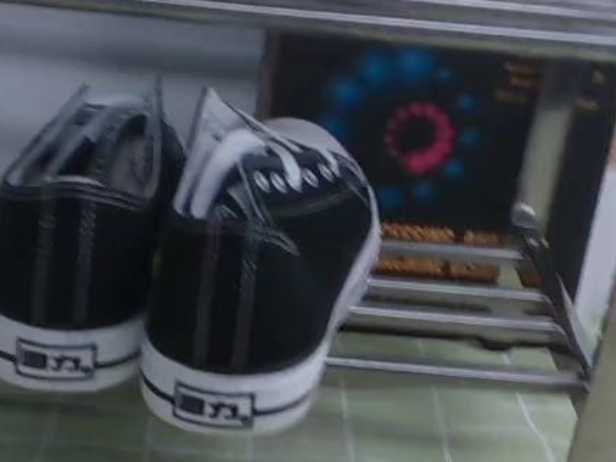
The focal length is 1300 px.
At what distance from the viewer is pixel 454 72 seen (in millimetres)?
721

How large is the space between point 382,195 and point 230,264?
0.954 feet

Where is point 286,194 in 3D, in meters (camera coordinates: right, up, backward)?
(-0.010, 0.016, -0.580)

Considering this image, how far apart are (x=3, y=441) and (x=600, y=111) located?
14.66 inches

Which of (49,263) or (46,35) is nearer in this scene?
(49,263)

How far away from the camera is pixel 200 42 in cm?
79.1

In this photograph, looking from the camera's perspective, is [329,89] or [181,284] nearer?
[181,284]

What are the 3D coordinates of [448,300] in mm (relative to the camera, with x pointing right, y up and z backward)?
(70, -35, -652)

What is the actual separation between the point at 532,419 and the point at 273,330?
0.234 m

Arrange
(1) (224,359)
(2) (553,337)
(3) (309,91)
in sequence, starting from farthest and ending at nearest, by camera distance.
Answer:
(3) (309,91) → (2) (553,337) → (1) (224,359)

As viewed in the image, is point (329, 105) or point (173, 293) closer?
point (173, 293)

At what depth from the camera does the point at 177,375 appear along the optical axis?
1.555 ft

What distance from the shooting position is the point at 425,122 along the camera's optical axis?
0.729 m

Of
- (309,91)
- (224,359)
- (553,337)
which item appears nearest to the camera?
(224,359)

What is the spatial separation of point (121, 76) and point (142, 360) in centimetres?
33.6

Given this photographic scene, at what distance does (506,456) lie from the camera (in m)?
0.623

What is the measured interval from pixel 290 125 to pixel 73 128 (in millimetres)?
127

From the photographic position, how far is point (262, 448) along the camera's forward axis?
605mm

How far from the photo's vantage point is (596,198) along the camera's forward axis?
0.753m

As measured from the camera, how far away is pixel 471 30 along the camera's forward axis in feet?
1.655

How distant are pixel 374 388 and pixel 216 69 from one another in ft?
0.766

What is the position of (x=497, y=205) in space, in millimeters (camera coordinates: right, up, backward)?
(106, 14, -744)

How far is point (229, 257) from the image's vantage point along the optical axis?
461 mm
